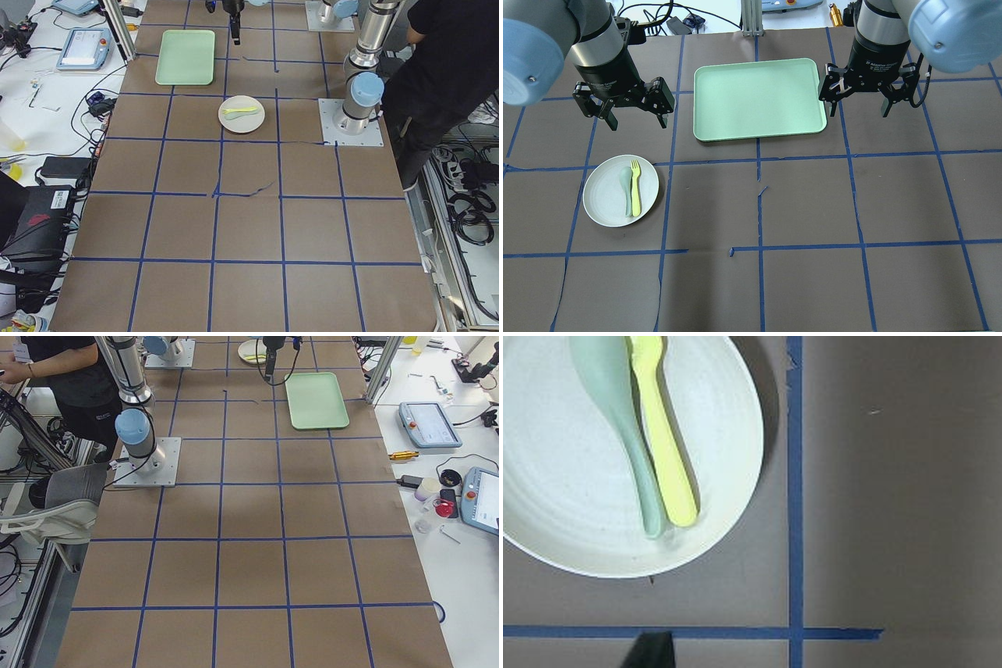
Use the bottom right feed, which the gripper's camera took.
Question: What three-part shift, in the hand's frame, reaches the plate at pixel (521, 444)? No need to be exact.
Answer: You'd move 22cm to the left, 1cm up and 28cm forward.

